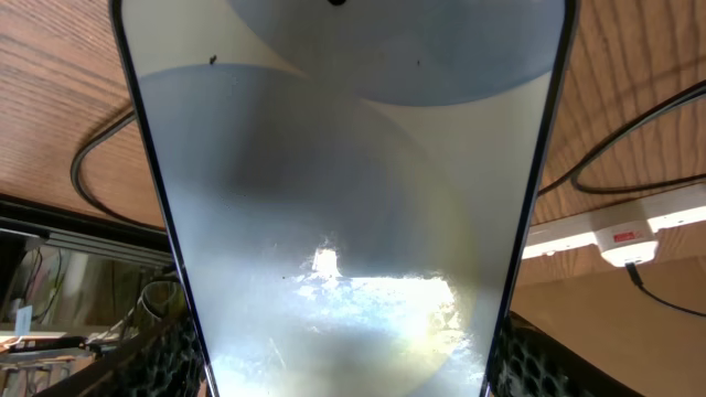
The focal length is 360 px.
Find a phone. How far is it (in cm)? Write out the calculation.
Pixel: (344, 117)
Edge pixels: (160, 198), (533, 198)
Size in pixels = 533 - 160 = 373 px
Physical size: about 7.4 cm
Distance from the camera = focal length * physical size / size in pixels = 360 * 7.4 / 373 = 7.1 cm
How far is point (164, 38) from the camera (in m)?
0.06
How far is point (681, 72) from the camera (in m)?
0.21
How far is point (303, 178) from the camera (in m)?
0.07
